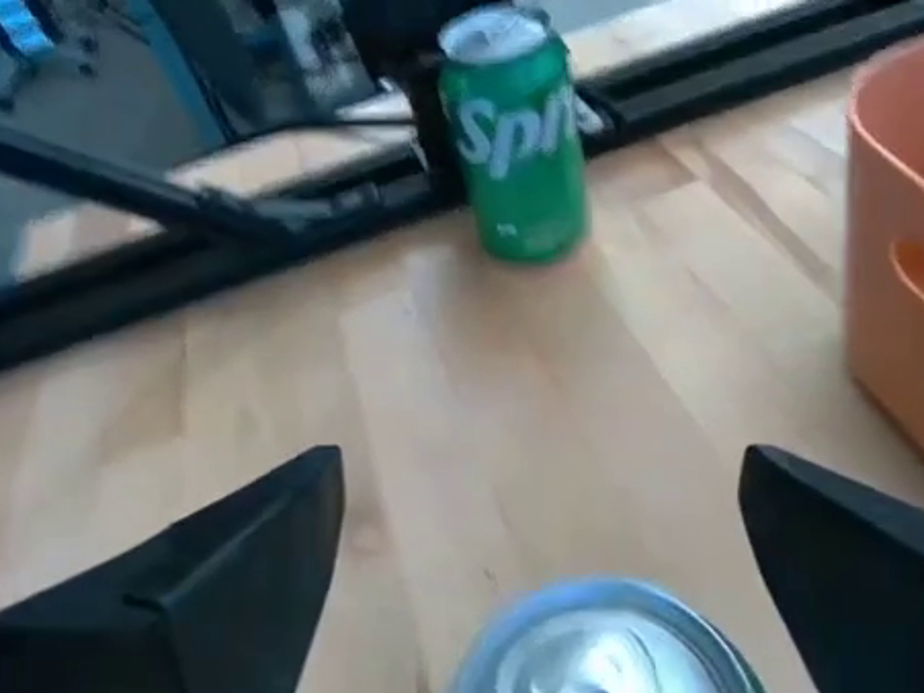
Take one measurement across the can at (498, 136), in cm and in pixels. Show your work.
Real span: about 6.1 cm
Edges: (455, 144), (576, 123)
Span in the image = sqrt((576 - 455)^2 + (144 - 123)^2) = 123 px
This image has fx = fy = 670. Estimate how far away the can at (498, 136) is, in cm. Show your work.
Depth = focal length * real span / span in the image = 670 * 6.1 / 123 = 33.2 cm
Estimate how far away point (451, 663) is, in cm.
24.7
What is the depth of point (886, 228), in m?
0.216
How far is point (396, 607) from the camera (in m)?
0.266
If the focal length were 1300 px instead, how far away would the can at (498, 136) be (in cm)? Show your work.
Depth = focal length * real span / span in the image = 1300 * 6.1 / 123 = 64.5 cm
